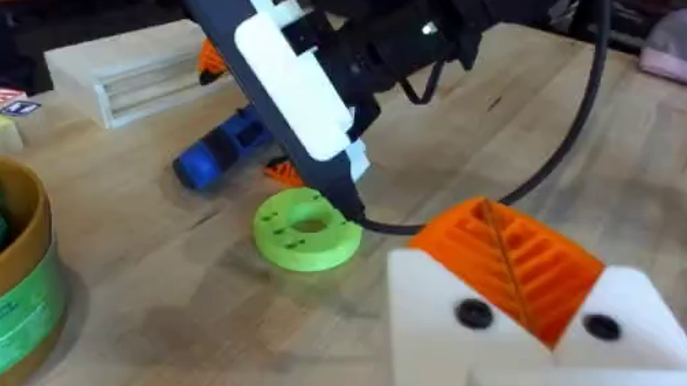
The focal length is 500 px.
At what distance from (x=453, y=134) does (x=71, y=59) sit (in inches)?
17.47

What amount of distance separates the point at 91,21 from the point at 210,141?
3068mm

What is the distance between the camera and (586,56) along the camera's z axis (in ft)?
2.769

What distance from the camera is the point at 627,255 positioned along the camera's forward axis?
435 millimetres

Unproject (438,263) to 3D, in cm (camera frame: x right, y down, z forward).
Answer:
(2.5, 1.8, 12.9)

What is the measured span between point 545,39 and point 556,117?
1.101 feet

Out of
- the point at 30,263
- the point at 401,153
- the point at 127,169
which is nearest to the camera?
the point at 30,263

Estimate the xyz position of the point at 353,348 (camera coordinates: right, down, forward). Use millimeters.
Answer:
(7, 107, 342)

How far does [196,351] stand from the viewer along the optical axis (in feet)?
1.097

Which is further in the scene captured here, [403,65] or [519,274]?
[403,65]

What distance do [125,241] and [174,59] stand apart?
0.903ft

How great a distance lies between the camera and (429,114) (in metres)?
0.634

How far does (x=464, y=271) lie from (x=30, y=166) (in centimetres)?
49.6

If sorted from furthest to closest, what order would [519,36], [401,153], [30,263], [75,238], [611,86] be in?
[519,36]
[611,86]
[401,153]
[75,238]
[30,263]

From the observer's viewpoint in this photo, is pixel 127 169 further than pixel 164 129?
No

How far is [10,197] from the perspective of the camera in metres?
0.331

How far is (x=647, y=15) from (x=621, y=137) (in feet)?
4.668

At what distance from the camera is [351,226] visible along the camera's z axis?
1.355 feet

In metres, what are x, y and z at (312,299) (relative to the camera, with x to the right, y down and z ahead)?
(-0.023, 0.080, 0.375)

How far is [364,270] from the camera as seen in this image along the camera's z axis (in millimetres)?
402

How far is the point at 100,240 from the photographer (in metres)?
0.416

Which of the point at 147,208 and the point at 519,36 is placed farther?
the point at 519,36

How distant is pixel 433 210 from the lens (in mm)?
473
